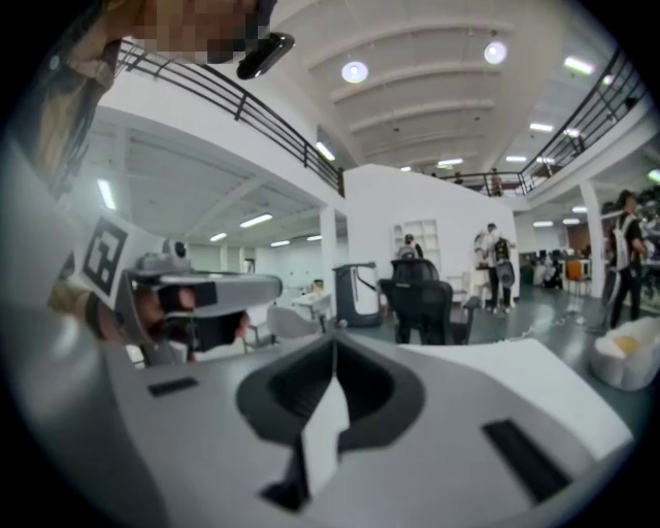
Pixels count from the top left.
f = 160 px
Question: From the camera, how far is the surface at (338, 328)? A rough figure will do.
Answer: 249 cm

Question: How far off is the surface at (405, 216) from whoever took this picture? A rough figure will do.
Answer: 304 cm

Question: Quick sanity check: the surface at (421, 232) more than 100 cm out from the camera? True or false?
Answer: true

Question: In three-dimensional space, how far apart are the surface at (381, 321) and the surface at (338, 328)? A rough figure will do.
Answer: 72 cm

